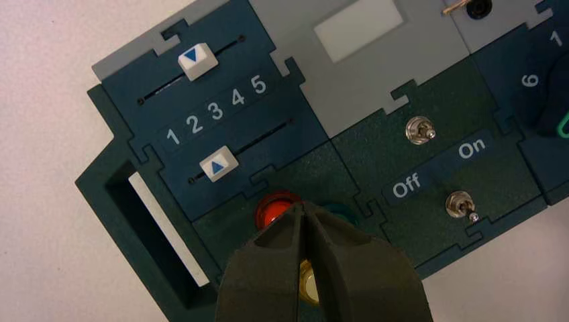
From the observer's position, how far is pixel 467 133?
177mm

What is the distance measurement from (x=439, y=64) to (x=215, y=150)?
0.475 feet

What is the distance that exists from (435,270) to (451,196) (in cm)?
4.9

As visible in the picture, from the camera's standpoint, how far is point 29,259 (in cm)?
24.9

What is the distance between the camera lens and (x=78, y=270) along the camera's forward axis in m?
0.248

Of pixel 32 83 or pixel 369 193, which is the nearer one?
pixel 369 193

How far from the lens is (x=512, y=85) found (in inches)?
6.90

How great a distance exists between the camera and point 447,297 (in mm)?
191

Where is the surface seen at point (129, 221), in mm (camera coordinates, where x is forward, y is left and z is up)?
(181, 96, -37)

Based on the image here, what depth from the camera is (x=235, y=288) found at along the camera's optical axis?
0.071 m

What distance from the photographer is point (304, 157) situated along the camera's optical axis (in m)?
0.177

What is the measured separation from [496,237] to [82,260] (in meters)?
0.317

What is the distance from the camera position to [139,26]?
0.235m

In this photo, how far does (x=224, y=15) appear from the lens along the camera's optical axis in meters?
0.169

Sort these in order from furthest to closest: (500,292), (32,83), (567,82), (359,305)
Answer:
(32,83), (500,292), (567,82), (359,305)

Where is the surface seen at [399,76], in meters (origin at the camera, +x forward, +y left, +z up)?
(0.174, -0.070, 0.052)

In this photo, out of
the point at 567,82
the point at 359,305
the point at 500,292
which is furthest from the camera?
the point at 500,292

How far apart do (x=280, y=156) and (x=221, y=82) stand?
5.7cm

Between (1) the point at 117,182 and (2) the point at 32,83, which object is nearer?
(1) the point at 117,182

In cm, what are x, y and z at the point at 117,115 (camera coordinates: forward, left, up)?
(17.3, 9.9, 2.8)

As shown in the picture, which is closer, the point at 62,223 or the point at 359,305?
the point at 359,305

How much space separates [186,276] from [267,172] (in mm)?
89

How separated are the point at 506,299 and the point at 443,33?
0.581 ft
